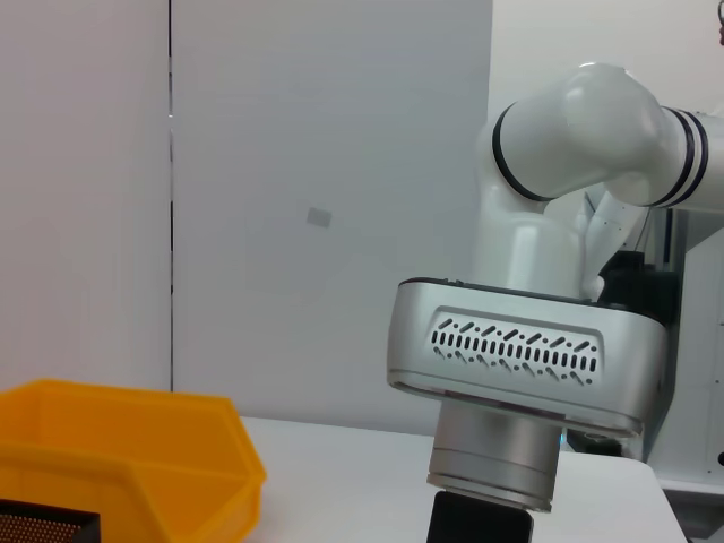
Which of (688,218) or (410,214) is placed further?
(688,218)

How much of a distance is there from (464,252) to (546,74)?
1.805m

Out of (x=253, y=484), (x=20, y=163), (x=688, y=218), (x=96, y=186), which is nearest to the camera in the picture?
(x=253, y=484)

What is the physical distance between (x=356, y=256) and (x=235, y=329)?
0.190 m

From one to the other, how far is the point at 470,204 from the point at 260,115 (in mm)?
285

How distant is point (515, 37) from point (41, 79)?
2.071 m

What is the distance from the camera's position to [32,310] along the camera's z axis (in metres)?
0.667

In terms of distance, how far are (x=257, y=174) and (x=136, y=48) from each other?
7.93 inches

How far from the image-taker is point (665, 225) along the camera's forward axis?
196.6 centimetres

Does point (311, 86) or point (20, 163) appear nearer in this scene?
point (20, 163)

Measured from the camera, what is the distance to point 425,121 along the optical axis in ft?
2.739

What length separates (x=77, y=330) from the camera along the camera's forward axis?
2.417 ft

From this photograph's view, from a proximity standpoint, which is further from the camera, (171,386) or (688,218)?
(688,218)

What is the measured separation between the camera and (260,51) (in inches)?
33.92

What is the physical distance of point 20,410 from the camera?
0.586 meters

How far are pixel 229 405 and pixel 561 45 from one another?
7.210 feet

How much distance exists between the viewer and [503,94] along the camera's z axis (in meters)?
2.464

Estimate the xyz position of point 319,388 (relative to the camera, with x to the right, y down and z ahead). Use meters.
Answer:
(-0.045, 0.148, 0.894)

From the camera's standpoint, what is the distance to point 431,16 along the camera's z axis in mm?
820

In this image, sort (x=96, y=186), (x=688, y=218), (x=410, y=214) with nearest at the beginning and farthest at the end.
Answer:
(x=96, y=186)
(x=410, y=214)
(x=688, y=218)

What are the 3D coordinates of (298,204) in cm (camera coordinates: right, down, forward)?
(-7.1, -9.0, 87.5)

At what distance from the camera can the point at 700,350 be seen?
1.924 m

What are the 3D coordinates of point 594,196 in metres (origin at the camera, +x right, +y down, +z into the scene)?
(0.678, -0.221, 1.958)
